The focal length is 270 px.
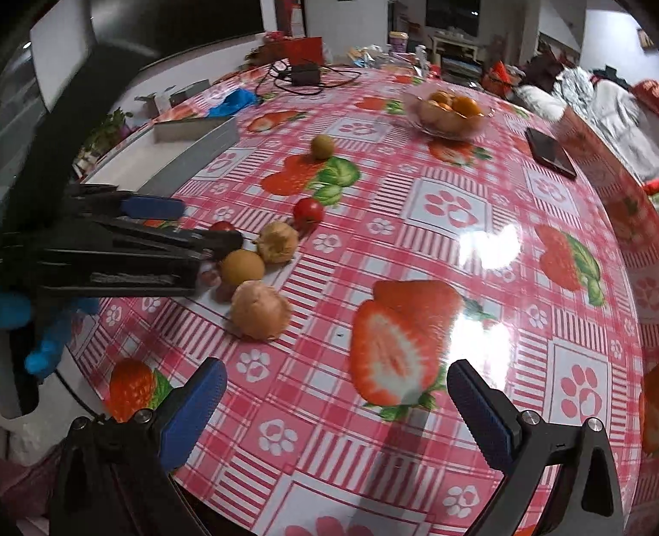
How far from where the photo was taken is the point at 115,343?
0.14 meters

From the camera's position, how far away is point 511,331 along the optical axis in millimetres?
131

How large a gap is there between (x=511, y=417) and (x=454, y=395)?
3.6 cm

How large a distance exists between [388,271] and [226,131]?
260mm

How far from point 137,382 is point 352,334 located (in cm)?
13.7

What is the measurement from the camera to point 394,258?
0.17m

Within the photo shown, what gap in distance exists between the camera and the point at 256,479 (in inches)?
3.58

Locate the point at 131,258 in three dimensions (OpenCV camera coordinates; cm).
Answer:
(-7.6, -0.5, 8.1)

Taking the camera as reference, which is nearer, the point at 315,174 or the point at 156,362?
the point at 156,362

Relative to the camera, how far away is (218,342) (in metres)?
0.14

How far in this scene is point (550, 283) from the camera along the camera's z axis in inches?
5.86

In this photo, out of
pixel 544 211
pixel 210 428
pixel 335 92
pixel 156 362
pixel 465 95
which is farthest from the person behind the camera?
pixel 465 95

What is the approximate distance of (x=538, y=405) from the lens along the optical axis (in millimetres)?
100

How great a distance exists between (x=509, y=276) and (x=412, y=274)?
2.96 inches

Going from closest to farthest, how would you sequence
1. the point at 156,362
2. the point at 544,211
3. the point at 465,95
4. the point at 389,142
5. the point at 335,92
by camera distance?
the point at 156,362 < the point at 544,211 < the point at 389,142 < the point at 335,92 < the point at 465,95

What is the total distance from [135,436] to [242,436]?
0.07 meters

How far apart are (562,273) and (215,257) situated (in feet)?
0.84

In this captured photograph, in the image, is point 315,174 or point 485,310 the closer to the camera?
point 485,310

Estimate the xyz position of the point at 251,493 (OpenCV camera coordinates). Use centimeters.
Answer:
(-3.8, 10.4, 8.6)

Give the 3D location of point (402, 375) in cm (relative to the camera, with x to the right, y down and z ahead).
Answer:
(3.7, 5.4, 12.2)

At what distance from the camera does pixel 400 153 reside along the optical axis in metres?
0.26

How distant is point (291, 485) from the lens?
9.0 cm

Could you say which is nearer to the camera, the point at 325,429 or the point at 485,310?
the point at 325,429
